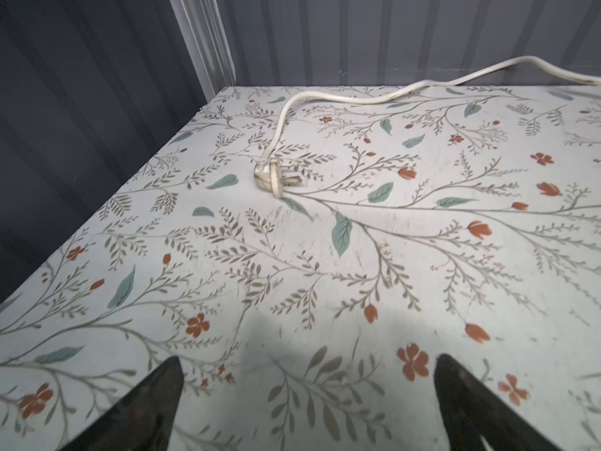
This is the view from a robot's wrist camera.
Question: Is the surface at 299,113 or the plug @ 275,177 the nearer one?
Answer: the plug @ 275,177

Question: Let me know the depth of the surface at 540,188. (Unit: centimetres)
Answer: approx. 19.4 cm

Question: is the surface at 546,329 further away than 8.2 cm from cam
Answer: yes

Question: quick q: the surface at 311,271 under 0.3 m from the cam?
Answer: yes

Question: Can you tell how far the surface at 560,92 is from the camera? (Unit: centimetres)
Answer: approx. 28.1 cm

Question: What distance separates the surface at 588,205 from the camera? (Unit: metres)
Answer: approx. 0.179 m

